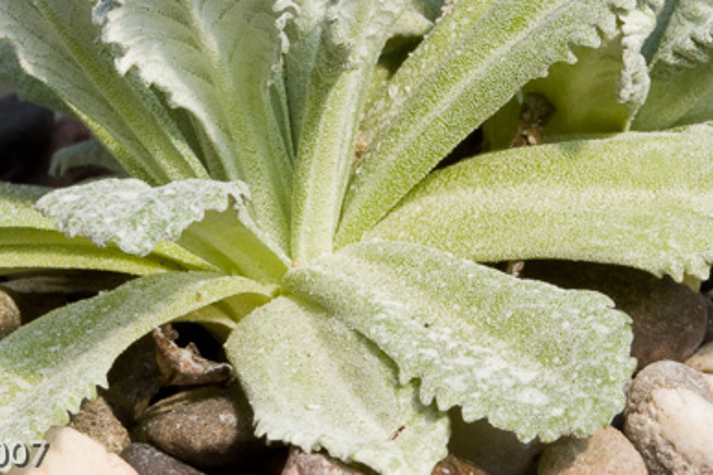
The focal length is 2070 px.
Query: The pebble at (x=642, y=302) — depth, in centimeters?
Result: The pebble at (x=642, y=302) has a depth from the camera of 24.5 centimeters.
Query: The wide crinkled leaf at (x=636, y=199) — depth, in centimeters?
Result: The wide crinkled leaf at (x=636, y=199) has a depth from the camera of 23.7 centimeters.
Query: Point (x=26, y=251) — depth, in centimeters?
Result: Point (x=26, y=251) has a depth from the camera of 24.5 centimeters.
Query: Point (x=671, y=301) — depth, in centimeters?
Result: Point (x=671, y=301) has a depth from the camera of 24.6 centimeters.
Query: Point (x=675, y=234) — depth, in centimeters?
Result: Point (x=675, y=234) has a depth from the camera of 22.9 centimeters.
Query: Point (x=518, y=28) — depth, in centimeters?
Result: Point (x=518, y=28) has a depth from the camera of 24.4 centimeters.
